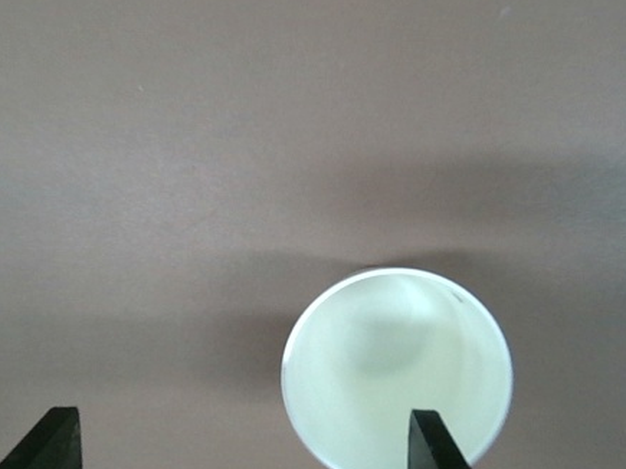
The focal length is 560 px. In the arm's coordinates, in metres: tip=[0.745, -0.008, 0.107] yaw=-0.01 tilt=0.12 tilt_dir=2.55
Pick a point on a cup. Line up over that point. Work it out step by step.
Cup: pixel (392, 344)
Spot straight below the gripper: (281, 349)
Error right in the image ≈ 0.054 m
Error up in the image ≈ 0.004 m
Image right, in the arm's axes = (cos(yaw), sin(yaw)) = (cos(-0.01), sin(-0.01)) = (1.000, -0.010)
Image up, in the arm's axes = (-sin(yaw), cos(yaw)) = (0.010, 1.000)
Move = error right * image right + error up * image up = 0.054 * (1.000, -0.010) + 0.004 * (0.010, 1.000) = (0.054, 0.003) m
Goal = tip + move = (0.745, -0.008) + (0.054, 0.003) = (0.799, -0.005) m
Length of the move = sqrt(0.054^2 + 0.003^2) = 0.054 m
Lined up before the move (within 0.02 m)? 0.054 >= 0.02, so no
